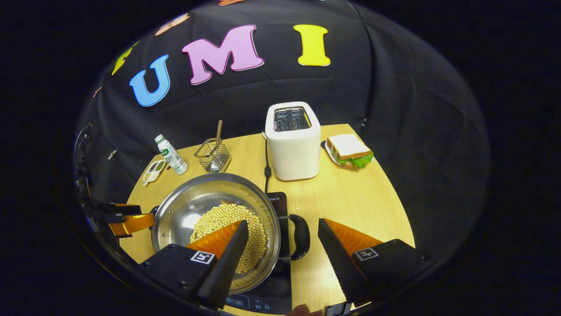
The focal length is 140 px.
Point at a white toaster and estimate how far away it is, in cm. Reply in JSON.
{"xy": [292, 147], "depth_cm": 29.7}
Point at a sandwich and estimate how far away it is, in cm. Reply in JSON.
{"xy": [350, 150], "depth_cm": 36.1}
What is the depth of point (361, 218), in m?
0.256
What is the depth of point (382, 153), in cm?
71.2
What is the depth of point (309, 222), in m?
0.280
